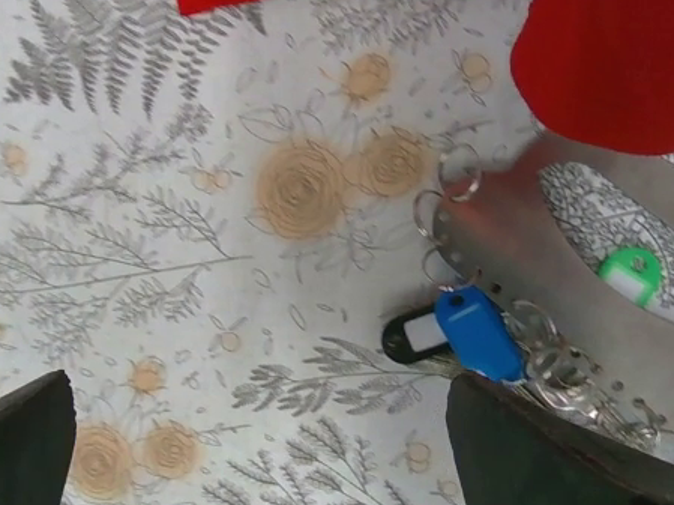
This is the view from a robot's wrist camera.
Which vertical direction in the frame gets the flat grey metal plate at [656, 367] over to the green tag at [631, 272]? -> up
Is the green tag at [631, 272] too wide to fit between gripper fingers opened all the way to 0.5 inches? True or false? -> True.
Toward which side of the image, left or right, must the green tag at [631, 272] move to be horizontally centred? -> left
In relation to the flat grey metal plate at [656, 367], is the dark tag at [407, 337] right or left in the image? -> left
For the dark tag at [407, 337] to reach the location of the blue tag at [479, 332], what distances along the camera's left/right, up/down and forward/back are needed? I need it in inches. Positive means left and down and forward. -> (-1.1, -0.1, -0.5)
